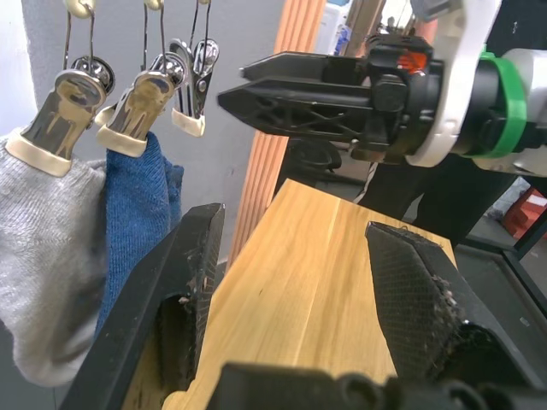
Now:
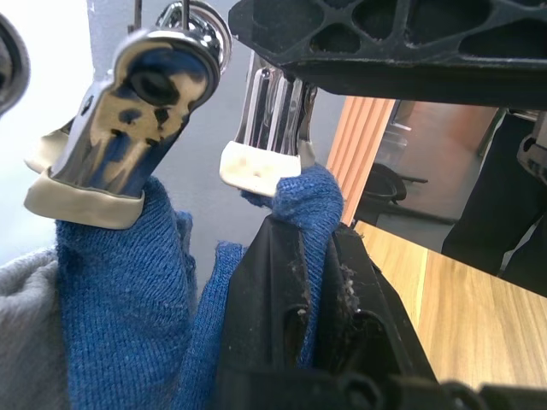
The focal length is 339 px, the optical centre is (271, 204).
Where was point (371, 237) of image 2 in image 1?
[296, 192]
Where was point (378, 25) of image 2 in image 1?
moved
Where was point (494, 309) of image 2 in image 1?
hidden
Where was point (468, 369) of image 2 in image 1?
[360, 274]
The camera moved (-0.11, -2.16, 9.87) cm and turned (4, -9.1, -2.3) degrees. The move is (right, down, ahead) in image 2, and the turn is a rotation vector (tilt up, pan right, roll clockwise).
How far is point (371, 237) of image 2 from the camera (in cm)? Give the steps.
Same point in image 1: (296, 192)
Lens distortion: small
Corrected for the turn = (296, 192) rotated by (-4, 9.1, 2.3) degrees = (351, 218)
Disparity in x = 351 - 371 = -20 px
Pixels from centre = 351 - 271 = 80 px
Depth = (focal length × move right - pixels from centre × move ahead) / disparity = (339 × (-0.11) - 80 × 9.87) / (-20) = (-37.29 - 789.6) / (-20) = -826.89 / (-20) = 41.3 cm
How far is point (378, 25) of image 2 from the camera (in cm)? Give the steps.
Same point in image 1: it moved, so can't triangulate
Estimated depth ≈ 6.5 cm
